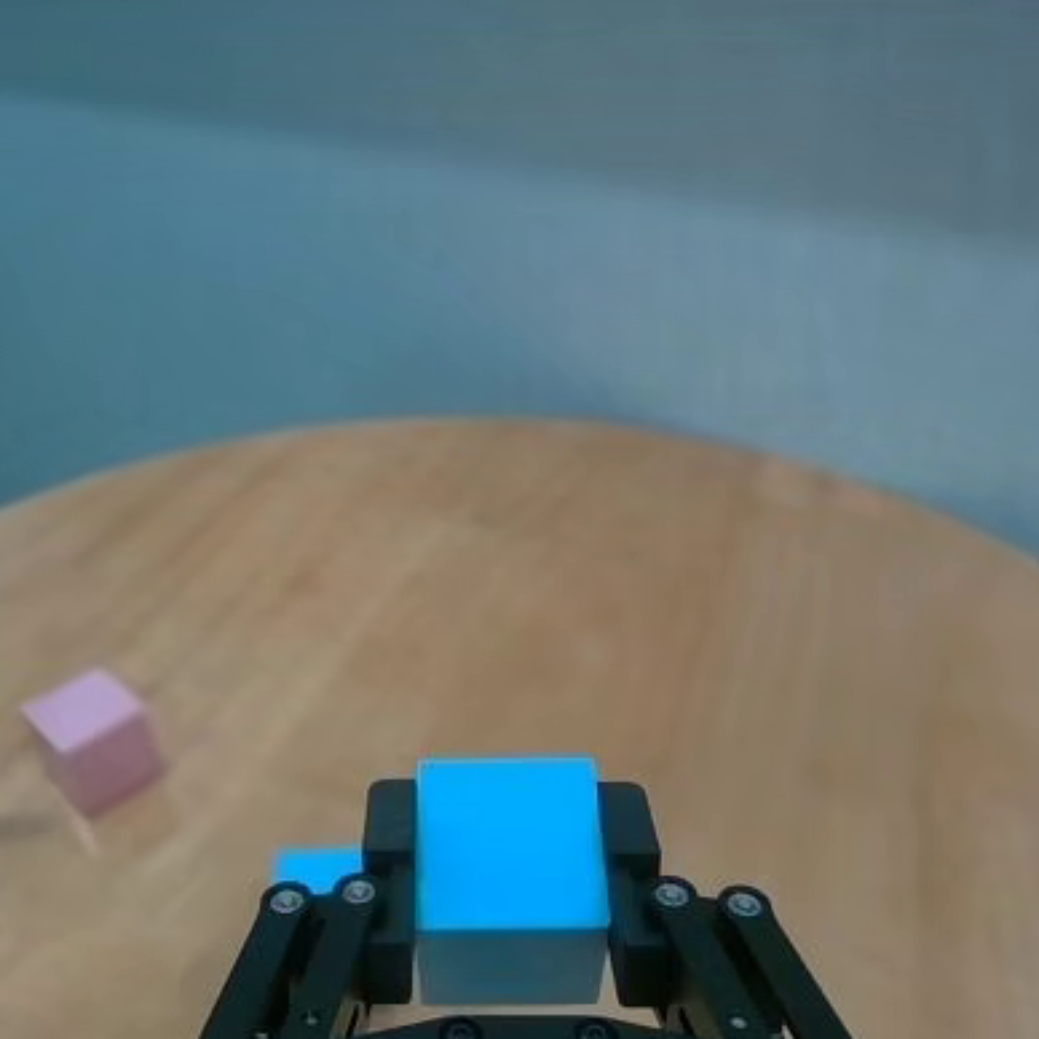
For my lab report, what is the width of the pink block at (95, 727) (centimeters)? Best guess: 3.6 cm.
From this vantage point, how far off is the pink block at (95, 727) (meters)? It's about 0.339 m away.
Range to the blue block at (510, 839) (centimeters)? About 15.3 cm.
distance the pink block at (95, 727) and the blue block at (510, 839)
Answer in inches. Best guess: 8.7 in.
